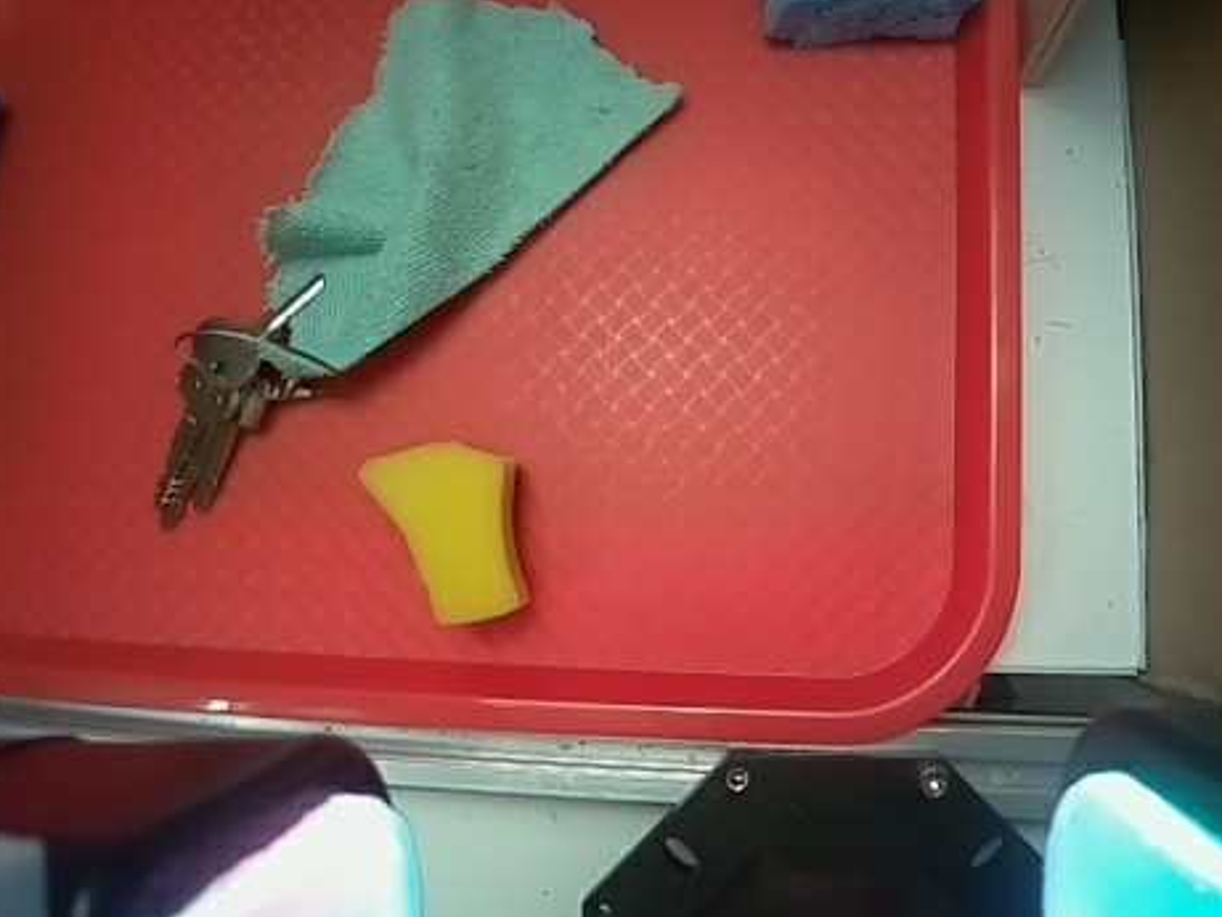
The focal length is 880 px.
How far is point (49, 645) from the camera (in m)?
0.293
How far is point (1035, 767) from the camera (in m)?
0.284
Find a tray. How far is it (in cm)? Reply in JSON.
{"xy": [974, 356], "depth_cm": 28.6}
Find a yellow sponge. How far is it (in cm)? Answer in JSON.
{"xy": [451, 526], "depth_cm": 25.8}
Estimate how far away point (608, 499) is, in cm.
29.1
